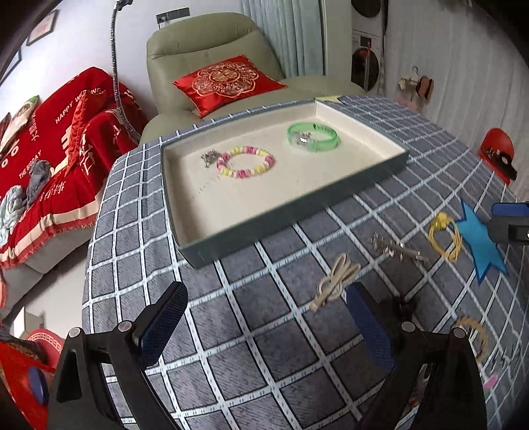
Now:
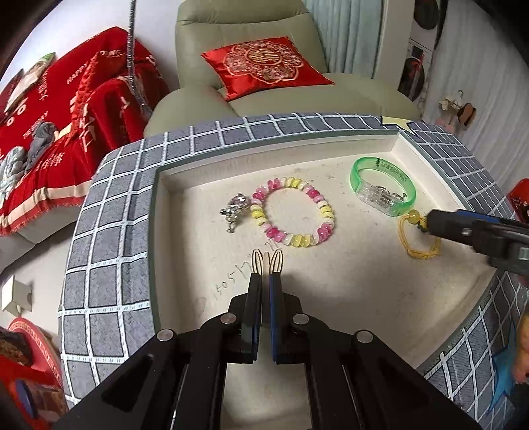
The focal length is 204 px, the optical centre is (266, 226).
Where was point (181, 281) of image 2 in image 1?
[180, 192]
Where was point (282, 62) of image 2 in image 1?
[240, 78]
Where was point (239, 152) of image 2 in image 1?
[208, 130]
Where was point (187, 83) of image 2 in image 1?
[164, 109]
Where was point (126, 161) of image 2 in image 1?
[135, 157]
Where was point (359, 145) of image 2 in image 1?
[286, 114]
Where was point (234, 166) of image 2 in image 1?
[207, 139]
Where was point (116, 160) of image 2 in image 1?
[127, 158]
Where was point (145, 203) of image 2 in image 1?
[153, 171]
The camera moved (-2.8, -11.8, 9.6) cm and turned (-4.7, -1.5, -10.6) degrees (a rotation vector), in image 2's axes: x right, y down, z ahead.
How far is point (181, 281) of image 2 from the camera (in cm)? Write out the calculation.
Match in image 1: (180, 192)
Lens distortion: too large to triangulate
Depth by eye: about 13.3 cm
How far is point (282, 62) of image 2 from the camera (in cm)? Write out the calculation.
Match in image 1: (240, 78)
Lens distortion: too large to triangulate
Depth by eye: about 58.7 cm
